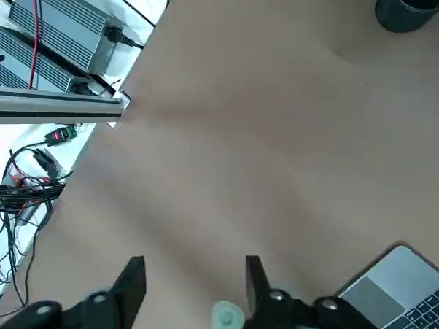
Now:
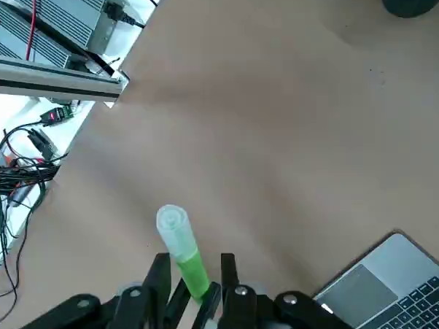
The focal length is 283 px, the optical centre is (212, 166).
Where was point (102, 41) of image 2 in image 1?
[103, 63]
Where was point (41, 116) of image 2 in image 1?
[45, 136]
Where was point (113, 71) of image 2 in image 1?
[114, 91]
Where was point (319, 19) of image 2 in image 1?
[314, 36]
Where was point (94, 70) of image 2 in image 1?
[96, 91]
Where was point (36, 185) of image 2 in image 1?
[43, 204]
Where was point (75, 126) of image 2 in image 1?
[79, 145]
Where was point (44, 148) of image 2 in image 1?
[50, 167]
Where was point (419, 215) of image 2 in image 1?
[422, 227]
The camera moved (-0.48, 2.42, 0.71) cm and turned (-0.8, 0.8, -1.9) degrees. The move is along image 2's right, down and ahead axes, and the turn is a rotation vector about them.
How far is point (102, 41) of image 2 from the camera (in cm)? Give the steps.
Match in image 1: (103, 63)
Lens distortion: small
Corrected for the turn = (103, 63) rotated by (0.8, -0.8, 1.9) degrees = (101, 54)
Shift in y = 54 − 41 = 13 px
Pixels from centre = 54 − 166 = -112 px
Depth = (focal length × move down − pixels from centre × move ahead) / shift = (283 × 2.42 − (-112) × 0.71) / 13 = (684.86 − (-79.52)) / 13 = 764.38 / 13 = 58.8 cm
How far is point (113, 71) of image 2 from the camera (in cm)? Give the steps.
Match in image 1: (114, 91)
Lens distortion: small
Corrected for the turn = (114, 91) rotated by (0.8, -0.8, 1.9) degrees = (112, 83)
Shift in y = 83 − 71 = 12 px
Pixels from centre = 83 − 166 = -83 px
Depth = (focal length × move down − pixels from centre × move ahead) / shift = (283 × 2.42 − (-83) × 0.71) / 12 = (684.86 − (-58.93)) / 12 = 743.79 / 12 = 62.0 cm
